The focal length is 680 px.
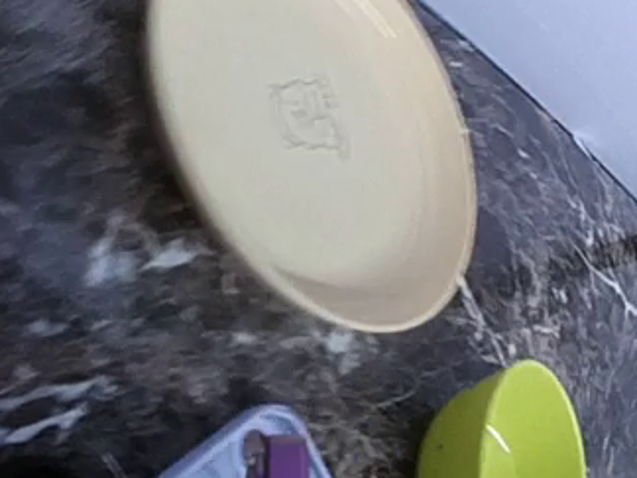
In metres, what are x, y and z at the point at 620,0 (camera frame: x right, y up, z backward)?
(0.239, 0.186, -0.474)

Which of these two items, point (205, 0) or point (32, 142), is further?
point (205, 0)

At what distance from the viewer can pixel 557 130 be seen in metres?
0.579

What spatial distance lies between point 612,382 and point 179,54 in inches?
18.24

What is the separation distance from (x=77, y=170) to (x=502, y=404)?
0.743ft

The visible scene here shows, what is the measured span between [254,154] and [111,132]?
6.3 cm

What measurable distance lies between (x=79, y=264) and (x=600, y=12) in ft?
1.491

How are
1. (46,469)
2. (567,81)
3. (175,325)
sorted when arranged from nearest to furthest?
(46,469) → (175,325) → (567,81)

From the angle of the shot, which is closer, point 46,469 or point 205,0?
point 46,469

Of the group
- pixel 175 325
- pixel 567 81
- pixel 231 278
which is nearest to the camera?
pixel 175 325

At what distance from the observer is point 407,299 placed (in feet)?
0.966

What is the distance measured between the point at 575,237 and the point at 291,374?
1.193 feet

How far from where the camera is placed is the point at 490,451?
0.331m

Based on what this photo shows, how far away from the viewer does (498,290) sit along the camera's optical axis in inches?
16.00

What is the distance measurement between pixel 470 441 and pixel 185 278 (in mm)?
130

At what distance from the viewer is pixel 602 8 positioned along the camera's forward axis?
0.482 metres

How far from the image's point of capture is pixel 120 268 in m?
0.214

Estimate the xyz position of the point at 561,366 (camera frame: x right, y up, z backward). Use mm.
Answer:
(174, -90, -456)

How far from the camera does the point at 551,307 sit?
18.32 inches

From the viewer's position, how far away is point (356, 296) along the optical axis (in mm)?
284

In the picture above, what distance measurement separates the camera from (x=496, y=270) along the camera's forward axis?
41.1 cm

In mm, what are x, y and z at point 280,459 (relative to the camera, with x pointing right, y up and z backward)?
(-6, -37, -110)
